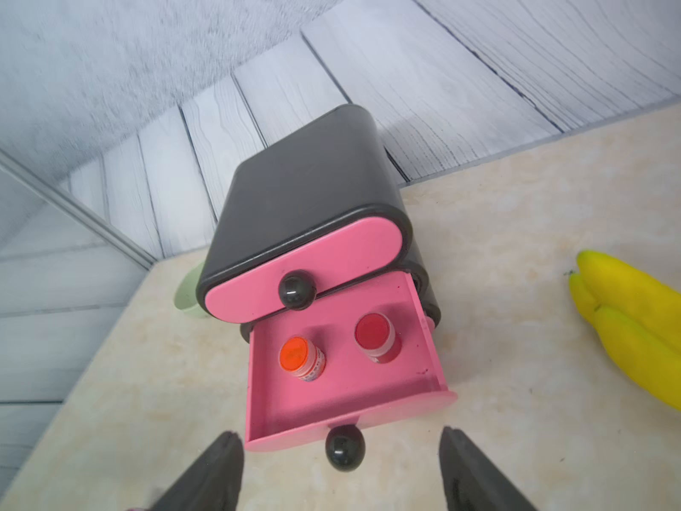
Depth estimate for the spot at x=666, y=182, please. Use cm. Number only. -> 29.3
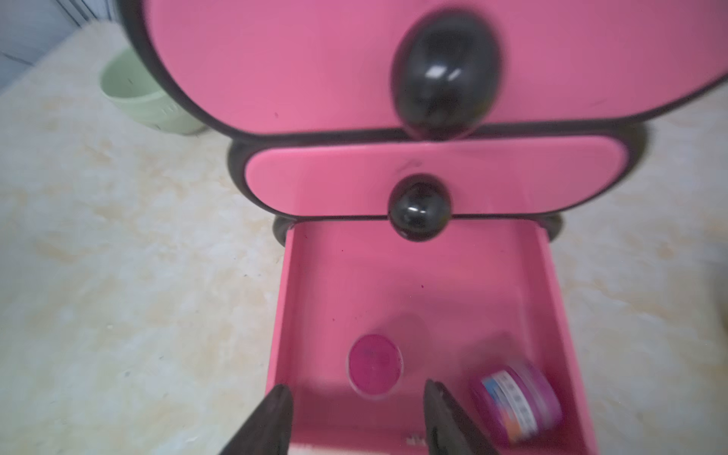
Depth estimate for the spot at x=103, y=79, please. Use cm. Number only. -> 24.4
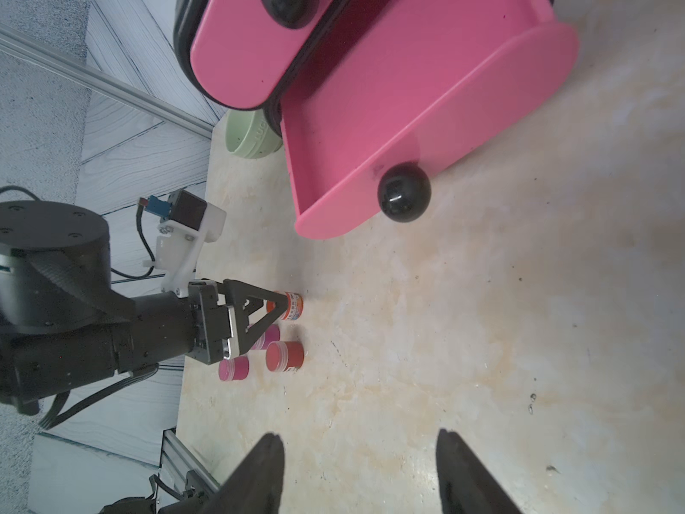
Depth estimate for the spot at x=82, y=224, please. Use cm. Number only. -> 18.4
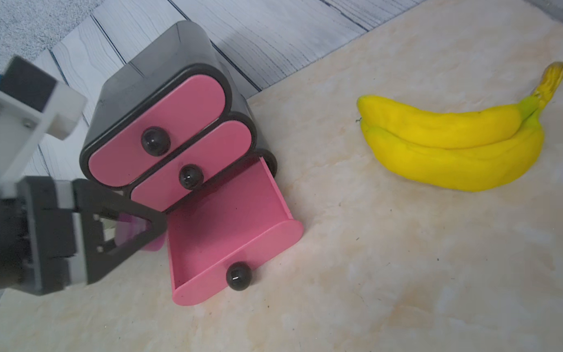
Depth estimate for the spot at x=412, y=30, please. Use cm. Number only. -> 43.5
